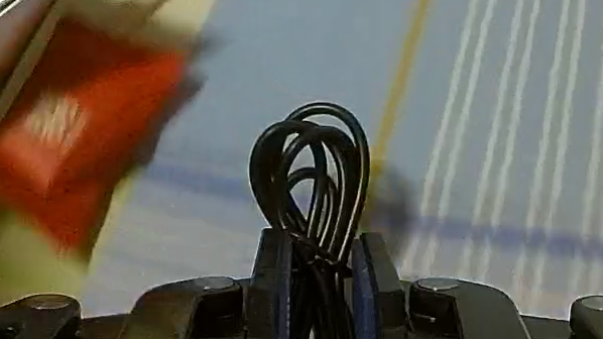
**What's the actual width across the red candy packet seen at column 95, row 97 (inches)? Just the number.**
1.6

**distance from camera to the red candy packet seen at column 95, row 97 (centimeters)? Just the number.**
21.9

